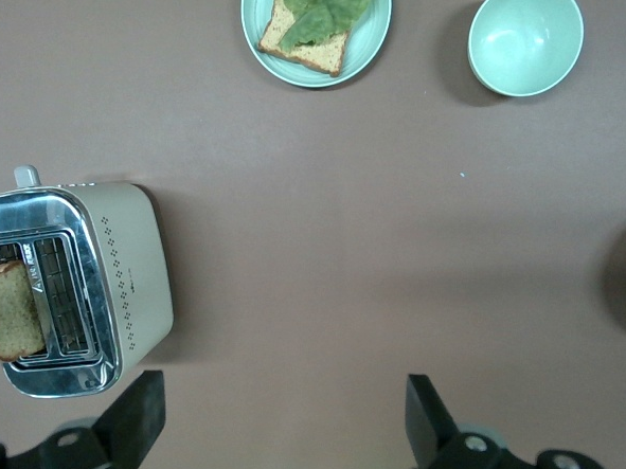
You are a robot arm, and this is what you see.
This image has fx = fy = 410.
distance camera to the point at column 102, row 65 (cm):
60
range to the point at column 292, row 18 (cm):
55
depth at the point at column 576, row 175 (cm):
57
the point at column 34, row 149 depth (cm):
63
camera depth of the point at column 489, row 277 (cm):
60
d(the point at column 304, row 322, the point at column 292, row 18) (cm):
43
